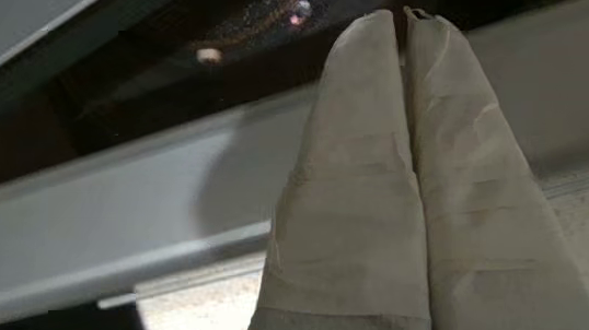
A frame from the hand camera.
The spot at pixel (261, 19) and the spot at pixel (149, 315): how much farther off is the second one, in centimeters? No need to be exact. -> 9 centimeters
What's the depth of the spot at pixel (254, 172) in this frame, in centimeters? No need to be exact. -> 16 centimeters
Which one's nearer, the spot at pixel (204, 32) or the spot at pixel (519, 119)? -> the spot at pixel (519, 119)
distance from camera to the spot at pixel (244, 8), in centimeters? No need to be exact. -> 42 centimeters
Compute the depth of the spot at pixel (233, 304) in camera coordinates. I need it in centimeters. No need to be exact. -> 48 centimeters
